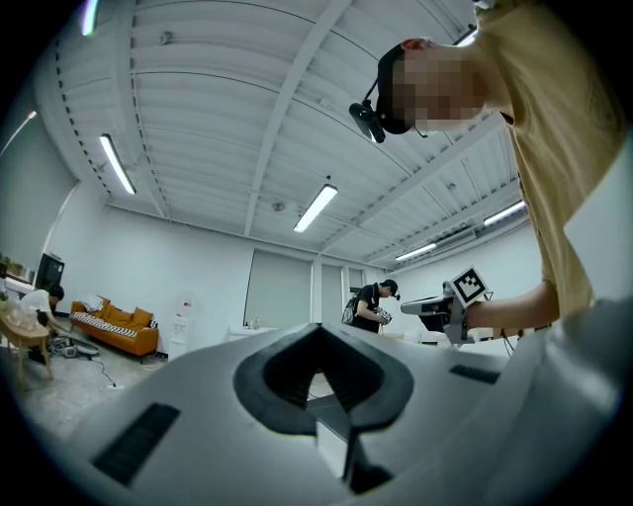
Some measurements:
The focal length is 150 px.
**Question:** Depth to the spot at pixel (334, 193), please. Use metres. No need to be exact.
**Answer:** ~1.7 m

**Question:** How far away from the viewer does the spot at pixel (373, 166) sit? Use metres. No need to be exact.
**Answer:** ~1.6 m

**Question:** Report the depth value at the spot at pixel (284, 121). Use metres. No need to be exact.
**Answer:** ~1.2 m

**Question:** If I drew a straight line from the spot at pixel (430, 224) to the spot at pixel (391, 254), how long would it be? Use metres. No need to be exact.
**Answer:** ~1.2 m

**Question:** Distance of the spot at pixel (353, 210) relative to the spot at pixel (373, 166)? Use metres. No need to be exact.
**Answer:** ~0.9 m

**Question:** Tell which is farther away: the spot at pixel (353, 210) or the spot at pixel (391, 254).
**Answer:** the spot at pixel (391, 254)

**Question:** For this image, determine the depth of the spot at pixel (430, 224). Use metres. No need to be exact.
**Answer:** ~2.6 m

